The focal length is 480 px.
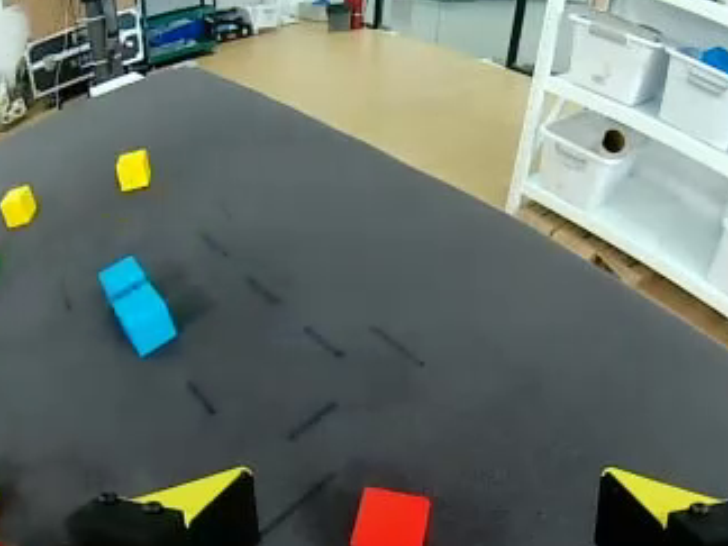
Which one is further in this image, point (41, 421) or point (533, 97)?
point (533, 97)

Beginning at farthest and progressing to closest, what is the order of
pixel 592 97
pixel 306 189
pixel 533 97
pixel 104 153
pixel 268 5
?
1. pixel 268 5
2. pixel 533 97
3. pixel 592 97
4. pixel 104 153
5. pixel 306 189

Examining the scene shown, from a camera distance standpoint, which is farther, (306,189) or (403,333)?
(306,189)

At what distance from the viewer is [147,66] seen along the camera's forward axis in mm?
2790

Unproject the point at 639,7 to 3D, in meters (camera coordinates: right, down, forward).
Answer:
(0.939, -1.001, 1.317)

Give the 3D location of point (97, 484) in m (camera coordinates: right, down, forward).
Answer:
(-0.158, 0.114, 0.221)

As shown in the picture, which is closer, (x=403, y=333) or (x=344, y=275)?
(x=403, y=333)

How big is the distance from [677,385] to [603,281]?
107 mm

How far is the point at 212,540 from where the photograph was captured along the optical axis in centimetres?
8.2

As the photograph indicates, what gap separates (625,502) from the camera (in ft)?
0.267

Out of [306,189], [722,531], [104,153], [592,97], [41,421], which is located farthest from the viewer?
[592,97]

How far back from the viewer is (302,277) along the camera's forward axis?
349mm

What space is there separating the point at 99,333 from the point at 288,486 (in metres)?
0.186

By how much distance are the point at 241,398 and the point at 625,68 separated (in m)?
1.338

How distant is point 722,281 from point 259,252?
1374mm

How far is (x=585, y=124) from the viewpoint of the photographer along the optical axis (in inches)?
55.83

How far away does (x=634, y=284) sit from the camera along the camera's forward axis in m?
1.350

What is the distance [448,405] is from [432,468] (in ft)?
0.139

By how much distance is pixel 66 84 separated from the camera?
8.622ft

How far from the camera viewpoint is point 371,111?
2.315 meters

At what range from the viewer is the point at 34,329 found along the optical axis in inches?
12.22

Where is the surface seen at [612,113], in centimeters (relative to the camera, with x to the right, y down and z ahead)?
(69.3, -47.9, 118.3)

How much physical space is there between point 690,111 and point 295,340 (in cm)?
124.7
